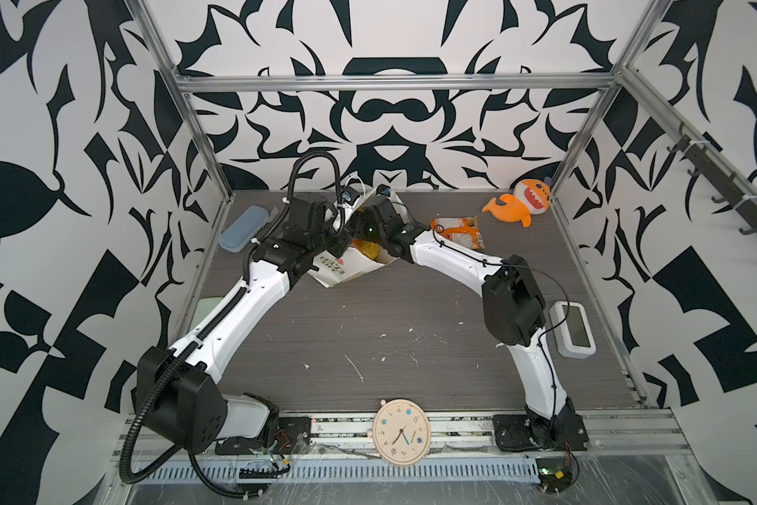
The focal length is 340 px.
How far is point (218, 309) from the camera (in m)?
0.474
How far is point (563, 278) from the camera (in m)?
0.548
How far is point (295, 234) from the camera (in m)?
0.608
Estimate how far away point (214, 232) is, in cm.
119.7
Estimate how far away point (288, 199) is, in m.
0.600
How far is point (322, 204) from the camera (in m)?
0.612
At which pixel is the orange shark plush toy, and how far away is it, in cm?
(532, 196), 111.2 cm
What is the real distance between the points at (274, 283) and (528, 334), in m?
0.418
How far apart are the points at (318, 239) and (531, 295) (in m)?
0.388
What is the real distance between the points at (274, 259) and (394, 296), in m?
0.501
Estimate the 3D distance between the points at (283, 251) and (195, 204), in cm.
68.6
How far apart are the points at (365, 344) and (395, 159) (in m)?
0.619
